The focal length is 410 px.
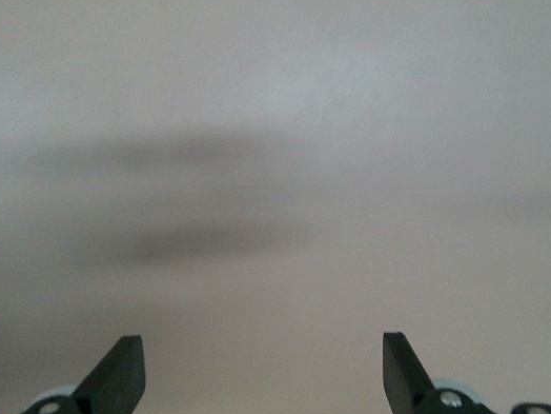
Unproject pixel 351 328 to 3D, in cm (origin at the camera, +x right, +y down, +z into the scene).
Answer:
(8.7, 13.7, 46.4)

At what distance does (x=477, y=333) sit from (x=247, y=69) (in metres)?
0.394

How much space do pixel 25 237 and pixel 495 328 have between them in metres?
0.529

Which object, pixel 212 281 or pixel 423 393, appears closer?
pixel 423 393

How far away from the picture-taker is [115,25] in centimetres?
38.3

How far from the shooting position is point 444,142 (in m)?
0.417

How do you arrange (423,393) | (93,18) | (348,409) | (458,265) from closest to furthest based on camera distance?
(423,393)
(93,18)
(458,265)
(348,409)

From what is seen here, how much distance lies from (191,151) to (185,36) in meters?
0.110

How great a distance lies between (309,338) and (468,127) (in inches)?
11.32

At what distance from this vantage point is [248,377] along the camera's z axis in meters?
0.474

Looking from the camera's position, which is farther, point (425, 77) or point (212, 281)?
point (212, 281)

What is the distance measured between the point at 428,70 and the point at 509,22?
3.68 inches

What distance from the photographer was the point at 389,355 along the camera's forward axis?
0.138m

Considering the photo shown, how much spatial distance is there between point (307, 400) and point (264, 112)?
33.5 cm

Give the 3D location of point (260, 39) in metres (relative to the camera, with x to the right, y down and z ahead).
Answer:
(-0.015, -0.162, 0.389)

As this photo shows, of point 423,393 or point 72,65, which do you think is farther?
point 72,65

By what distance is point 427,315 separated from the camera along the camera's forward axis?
0.463 m

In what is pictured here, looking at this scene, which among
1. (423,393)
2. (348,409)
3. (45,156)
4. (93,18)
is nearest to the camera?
(423,393)

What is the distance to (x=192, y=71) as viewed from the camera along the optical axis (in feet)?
1.293

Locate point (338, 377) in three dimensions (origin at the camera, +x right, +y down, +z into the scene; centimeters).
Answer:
(7.3, 19.8, 47.8)

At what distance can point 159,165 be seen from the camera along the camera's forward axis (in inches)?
16.34

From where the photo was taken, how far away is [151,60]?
0.391 metres

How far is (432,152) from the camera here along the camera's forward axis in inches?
16.52
